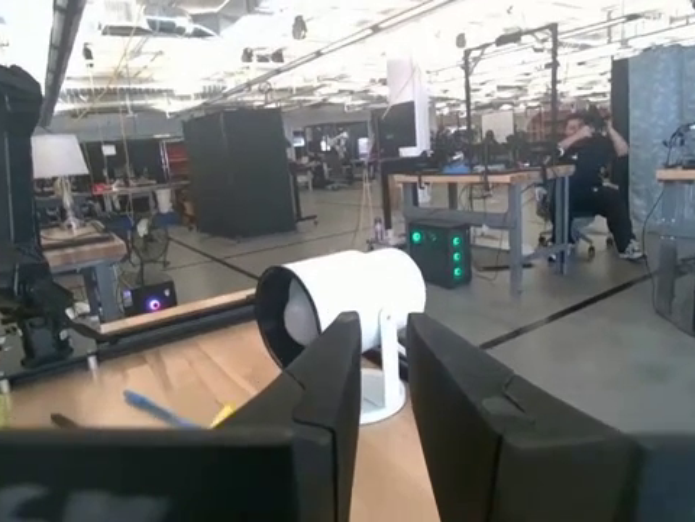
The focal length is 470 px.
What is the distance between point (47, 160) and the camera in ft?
7.461

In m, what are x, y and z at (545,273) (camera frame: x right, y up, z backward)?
(1.612, -0.099, -3.818)

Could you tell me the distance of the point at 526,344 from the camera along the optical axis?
2607mm

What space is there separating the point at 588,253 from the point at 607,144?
1.196m

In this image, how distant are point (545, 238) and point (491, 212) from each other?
624 mm

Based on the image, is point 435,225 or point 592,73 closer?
point 435,225

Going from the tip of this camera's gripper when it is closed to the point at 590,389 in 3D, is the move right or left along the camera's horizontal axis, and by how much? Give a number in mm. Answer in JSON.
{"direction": "right", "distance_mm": 1086}

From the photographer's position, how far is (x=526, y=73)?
158.39 inches

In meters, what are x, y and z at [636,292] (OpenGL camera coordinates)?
(1.995, -0.214, -3.226)

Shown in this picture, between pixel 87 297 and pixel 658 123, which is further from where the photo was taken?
pixel 658 123

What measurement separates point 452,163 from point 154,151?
309.6cm

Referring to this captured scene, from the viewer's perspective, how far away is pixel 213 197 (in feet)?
16.186

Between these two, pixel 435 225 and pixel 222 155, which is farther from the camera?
pixel 222 155

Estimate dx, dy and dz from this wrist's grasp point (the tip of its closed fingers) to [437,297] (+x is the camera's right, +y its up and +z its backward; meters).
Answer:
(0.657, -0.253, -3.344)

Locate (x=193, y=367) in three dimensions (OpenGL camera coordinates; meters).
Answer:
(-0.212, -0.146, -0.635)

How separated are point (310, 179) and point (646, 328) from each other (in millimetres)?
3448

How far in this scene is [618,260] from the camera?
3955mm

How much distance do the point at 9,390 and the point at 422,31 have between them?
4.984 m

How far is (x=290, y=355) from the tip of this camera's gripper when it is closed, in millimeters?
373

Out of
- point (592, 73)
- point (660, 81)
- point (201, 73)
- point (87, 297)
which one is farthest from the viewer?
point (201, 73)

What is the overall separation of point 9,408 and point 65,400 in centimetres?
6.6

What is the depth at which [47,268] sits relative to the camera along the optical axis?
2.120 ft

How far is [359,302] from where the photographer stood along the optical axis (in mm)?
437

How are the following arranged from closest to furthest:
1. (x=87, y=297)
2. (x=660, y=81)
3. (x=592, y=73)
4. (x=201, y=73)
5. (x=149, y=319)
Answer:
(x=149, y=319) < (x=87, y=297) < (x=660, y=81) < (x=592, y=73) < (x=201, y=73)

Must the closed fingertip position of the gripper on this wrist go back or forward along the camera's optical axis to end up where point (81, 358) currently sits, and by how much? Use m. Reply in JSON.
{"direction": "forward", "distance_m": 0.557}

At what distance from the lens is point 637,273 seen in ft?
11.831

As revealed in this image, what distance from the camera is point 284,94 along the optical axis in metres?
5.032
